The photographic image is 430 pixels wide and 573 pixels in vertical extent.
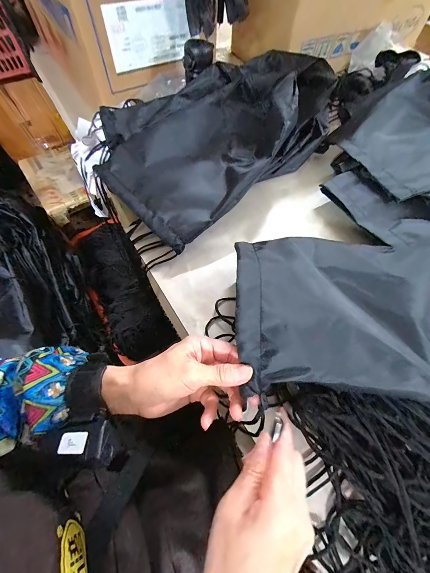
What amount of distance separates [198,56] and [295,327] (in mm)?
600

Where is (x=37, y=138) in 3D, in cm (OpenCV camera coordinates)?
(-70.9, -59.0, 100.2)

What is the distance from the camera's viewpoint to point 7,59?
0.777 metres

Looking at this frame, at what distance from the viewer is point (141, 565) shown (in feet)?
1.053

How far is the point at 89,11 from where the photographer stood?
0.472 meters

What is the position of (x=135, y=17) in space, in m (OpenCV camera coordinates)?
(-0.155, -0.527, 0.493)

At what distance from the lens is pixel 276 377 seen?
0.222 meters

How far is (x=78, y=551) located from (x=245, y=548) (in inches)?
7.07

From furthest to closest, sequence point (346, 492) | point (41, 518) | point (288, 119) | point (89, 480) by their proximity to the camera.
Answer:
point (288, 119) > point (89, 480) > point (346, 492) > point (41, 518)

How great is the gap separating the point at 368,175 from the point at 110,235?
0.827 meters

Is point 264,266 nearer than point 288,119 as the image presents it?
Yes

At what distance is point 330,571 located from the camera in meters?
0.250

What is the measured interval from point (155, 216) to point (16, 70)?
0.841 metres

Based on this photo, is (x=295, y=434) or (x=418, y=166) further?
(x=418, y=166)

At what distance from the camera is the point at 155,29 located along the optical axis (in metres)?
0.514

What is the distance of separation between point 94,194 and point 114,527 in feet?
2.054

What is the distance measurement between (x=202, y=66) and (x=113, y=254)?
613 mm

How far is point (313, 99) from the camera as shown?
0.511 m

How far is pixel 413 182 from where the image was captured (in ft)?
1.504

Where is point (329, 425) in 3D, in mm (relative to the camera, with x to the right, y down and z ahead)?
(137, 167, 302)

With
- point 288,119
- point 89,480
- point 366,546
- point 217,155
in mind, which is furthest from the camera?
point 217,155

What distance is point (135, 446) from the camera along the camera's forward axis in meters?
0.425
